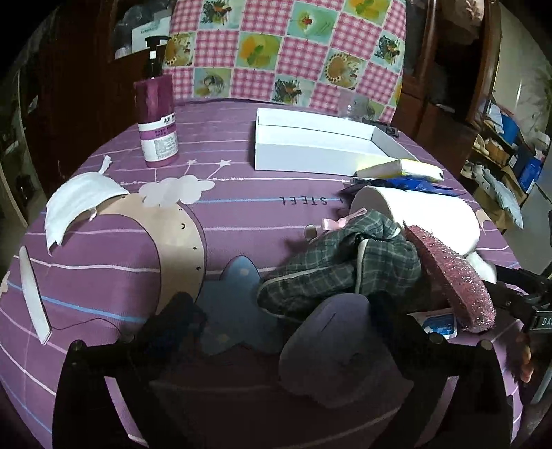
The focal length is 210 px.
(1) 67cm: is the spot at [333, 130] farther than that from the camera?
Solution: nope
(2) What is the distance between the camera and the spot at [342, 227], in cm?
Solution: The depth is 12.3cm.
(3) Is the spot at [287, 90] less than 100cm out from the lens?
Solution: yep
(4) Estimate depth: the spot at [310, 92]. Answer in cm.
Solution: Roughly 54.2cm from the viewpoint.
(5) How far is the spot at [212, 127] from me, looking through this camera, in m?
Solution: Its depth is about 0.379m.
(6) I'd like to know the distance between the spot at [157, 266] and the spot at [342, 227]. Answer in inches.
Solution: Estimated: 5.6in.
